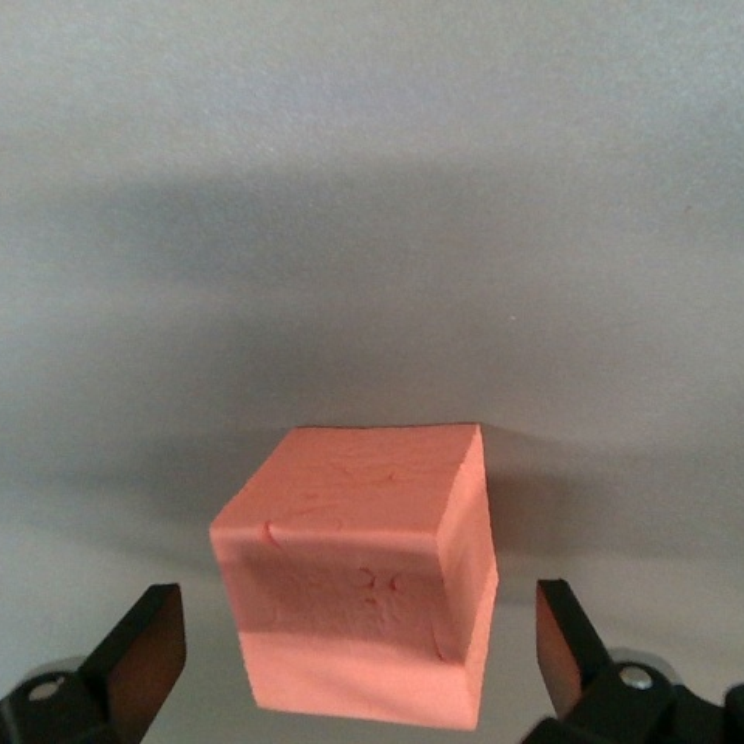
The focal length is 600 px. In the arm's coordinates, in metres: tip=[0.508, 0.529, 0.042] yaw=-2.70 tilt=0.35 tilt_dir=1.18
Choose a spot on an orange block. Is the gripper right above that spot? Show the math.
Orange block: at (366, 566)
Spot straight below the gripper: (361, 592)
Offset right in the image ≈ 0.009 m
Offset up in the image ≈ 0.026 m
Image right, in the arm's axes = (cos(yaw), sin(yaw)) = (cos(-2.70), sin(-2.70)) = (-0.904, -0.427)
Image up, in the arm's axes = (-sin(yaw), cos(yaw)) = (0.427, -0.904)
Move = offset right × image right + offset up × image up = 0.009 × (-0.904, -0.427) + 0.026 × (0.427, -0.904) = (0.003, -0.027) m
New position = tip + move = (0.508, 0.529) + (0.003, -0.027) = (0.511, 0.502) m
Length of the move = √(0.003² + (-0.027)²) = 0.027 m
Lined up (within 0.02 m)? 0.027 ≥ 0.02, so no
